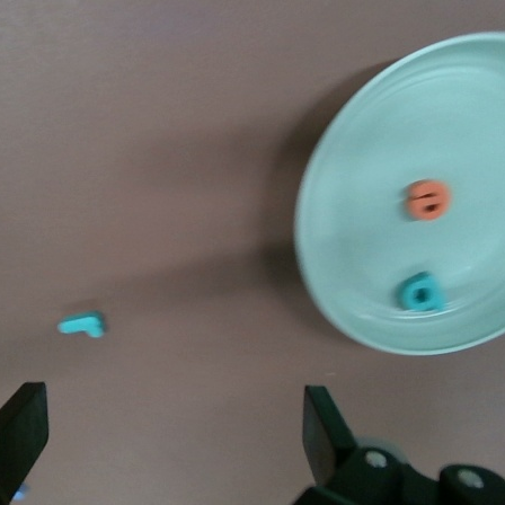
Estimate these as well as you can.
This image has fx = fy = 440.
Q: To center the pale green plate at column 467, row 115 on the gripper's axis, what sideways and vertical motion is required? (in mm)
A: 169 right and 121 up
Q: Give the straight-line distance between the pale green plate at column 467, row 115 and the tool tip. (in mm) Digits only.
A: 235
